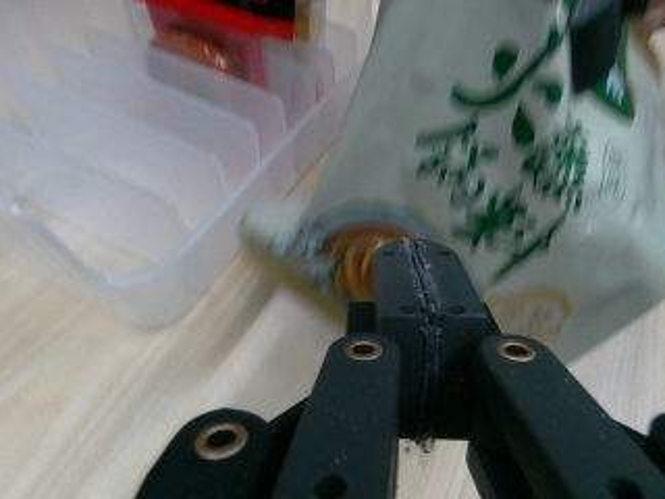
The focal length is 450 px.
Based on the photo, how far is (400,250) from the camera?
11.4cm

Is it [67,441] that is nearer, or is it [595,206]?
[595,206]

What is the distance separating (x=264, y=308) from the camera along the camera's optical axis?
220 millimetres

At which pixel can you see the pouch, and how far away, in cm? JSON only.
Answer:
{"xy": [514, 156], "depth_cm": 11.6}

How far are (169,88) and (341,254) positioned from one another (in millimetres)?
132

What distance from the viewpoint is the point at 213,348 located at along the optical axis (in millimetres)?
207

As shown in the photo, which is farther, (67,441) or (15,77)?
(15,77)

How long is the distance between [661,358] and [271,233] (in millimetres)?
197

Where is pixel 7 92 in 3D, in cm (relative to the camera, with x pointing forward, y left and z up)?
(23.1, 15.8, 7.7)

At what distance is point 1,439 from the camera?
0.183 m

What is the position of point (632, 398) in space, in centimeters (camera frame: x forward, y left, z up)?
(19.5, -13.8, -6.8)

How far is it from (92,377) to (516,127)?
191 millimetres

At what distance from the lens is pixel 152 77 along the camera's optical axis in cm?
24.2

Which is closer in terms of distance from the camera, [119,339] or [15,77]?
[119,339]

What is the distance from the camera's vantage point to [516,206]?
4.69 inches

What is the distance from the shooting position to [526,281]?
0.412ft

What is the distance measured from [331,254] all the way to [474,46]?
0.077m

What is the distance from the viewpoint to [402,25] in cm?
12.1
